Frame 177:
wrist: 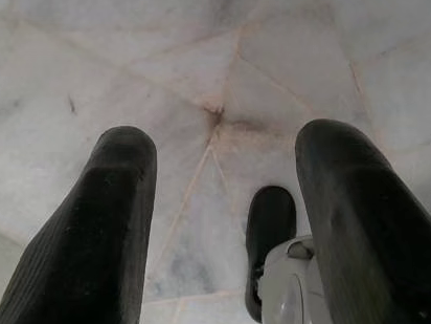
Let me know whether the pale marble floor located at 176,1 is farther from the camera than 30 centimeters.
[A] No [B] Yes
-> [B] Yes
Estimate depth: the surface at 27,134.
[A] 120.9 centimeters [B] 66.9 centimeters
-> [B] 66.9 centimeters
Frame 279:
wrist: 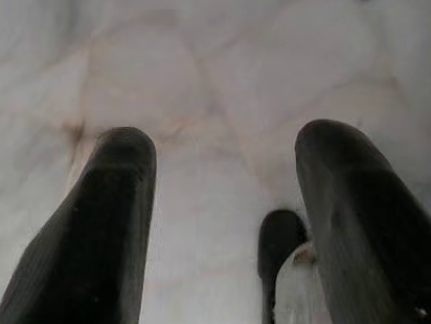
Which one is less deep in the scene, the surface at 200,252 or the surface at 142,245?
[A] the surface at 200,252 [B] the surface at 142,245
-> [B] the surface at 142,245
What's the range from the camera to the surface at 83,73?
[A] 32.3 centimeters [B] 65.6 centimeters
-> [B] 65.6 centimeters
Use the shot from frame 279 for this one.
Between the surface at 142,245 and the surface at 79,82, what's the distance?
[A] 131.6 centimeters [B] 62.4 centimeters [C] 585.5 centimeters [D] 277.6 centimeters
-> [B] 62.4 centimeters
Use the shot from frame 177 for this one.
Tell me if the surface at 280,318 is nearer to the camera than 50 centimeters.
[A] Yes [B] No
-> [A] Yes
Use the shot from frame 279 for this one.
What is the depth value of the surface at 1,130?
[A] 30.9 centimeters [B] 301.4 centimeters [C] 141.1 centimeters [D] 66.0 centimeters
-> [D] 66.0 centimeters
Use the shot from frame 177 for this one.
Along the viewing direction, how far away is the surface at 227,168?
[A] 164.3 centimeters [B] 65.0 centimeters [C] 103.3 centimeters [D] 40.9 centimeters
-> [B] 65.0 centimeters
